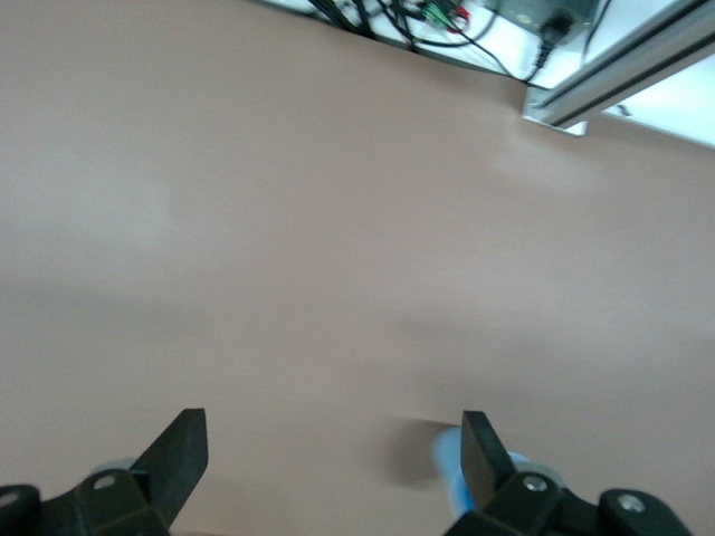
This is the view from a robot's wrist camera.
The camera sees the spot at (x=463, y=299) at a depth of 516 mm.
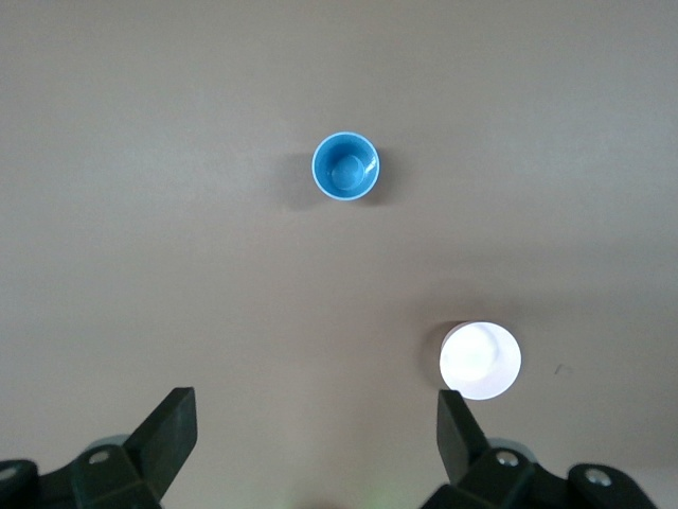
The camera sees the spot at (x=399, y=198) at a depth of 613 mm.
